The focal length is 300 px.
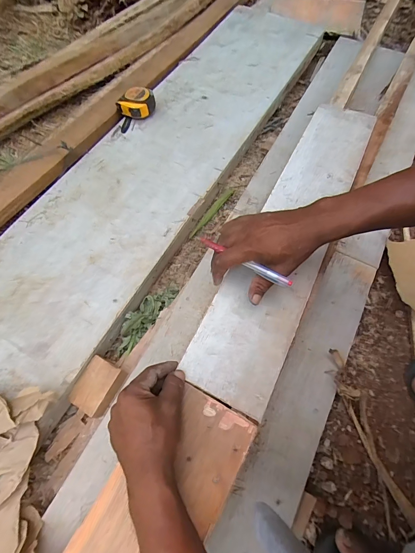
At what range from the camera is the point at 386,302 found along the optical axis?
592 mm

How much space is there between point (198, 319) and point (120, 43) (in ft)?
2.933

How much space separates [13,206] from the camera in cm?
62.2

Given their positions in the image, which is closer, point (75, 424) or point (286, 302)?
point (286, 302)

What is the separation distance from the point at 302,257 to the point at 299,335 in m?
0.201

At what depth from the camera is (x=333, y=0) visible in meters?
0.942

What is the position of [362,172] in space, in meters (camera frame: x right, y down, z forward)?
(0.282, -0.189, 0.554)

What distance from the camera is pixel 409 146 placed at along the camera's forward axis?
2.323 feet

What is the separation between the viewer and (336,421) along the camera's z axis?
492 mm

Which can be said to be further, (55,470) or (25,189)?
(25,189)

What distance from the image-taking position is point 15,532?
0.388m

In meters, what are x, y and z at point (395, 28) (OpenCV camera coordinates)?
(0.604, -0.798, 0.978)

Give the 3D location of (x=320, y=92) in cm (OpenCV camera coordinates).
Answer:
(29.2, -47.3, 78.1)

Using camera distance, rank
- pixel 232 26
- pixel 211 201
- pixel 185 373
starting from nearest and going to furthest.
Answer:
pixel 185 373 → pixel 211 201 → pixel 232 26

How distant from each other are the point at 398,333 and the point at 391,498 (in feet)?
0.862

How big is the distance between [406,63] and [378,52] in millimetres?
177

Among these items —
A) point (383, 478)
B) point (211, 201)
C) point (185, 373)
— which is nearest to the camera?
point (185, 373)

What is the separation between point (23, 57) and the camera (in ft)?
3.099

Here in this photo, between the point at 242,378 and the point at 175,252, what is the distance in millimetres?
322

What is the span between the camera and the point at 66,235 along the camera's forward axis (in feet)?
1.951

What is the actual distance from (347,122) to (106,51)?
72.5cm

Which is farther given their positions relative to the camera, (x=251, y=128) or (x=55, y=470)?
(x=251, y=128)

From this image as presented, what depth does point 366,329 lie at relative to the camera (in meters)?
0.559
